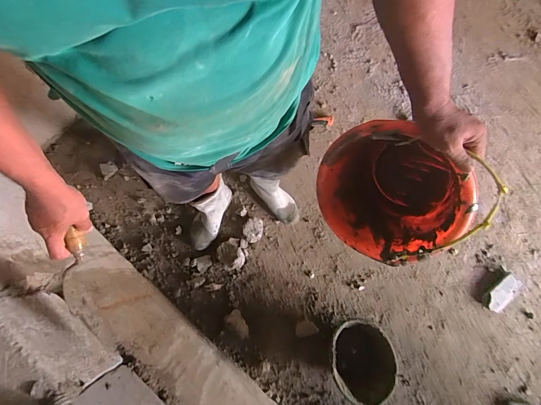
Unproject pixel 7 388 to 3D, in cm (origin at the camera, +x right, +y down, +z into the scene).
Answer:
(-40.1, 28.3, 46.1)

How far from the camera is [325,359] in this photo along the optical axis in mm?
1116

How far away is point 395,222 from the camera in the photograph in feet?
2.339

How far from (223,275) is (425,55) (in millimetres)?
1015

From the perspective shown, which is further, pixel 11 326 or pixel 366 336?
pixel 366 336

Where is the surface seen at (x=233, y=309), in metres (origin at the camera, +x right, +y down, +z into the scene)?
(-0.143, 0.414, 1.166)

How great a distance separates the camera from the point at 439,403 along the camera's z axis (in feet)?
3.614

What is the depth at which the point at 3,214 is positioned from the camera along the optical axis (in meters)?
0.784

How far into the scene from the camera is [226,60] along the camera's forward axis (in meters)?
0.243

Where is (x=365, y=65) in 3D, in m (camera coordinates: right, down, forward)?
(0.460, -0.667, 1.470)

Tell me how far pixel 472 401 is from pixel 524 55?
5.253ft

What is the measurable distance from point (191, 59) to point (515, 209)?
5.131 ft

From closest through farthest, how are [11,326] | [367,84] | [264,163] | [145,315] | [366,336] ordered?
[11,326] < [264,163] < [145,315] < [366,336] < [367,84]

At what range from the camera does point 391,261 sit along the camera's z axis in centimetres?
60.6

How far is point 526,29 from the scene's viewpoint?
1549 mm

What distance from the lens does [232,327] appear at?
112.0 cm

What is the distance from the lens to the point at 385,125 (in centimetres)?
53.1

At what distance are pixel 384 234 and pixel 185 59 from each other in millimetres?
577

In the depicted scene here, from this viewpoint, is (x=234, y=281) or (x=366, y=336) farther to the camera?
(x=234, y=281)

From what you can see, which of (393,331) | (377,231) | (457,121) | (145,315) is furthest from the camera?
(393,331)

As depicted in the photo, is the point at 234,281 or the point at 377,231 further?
the point at 234,281

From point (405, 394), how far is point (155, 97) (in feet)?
4.266

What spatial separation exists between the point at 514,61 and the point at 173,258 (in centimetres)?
190.8
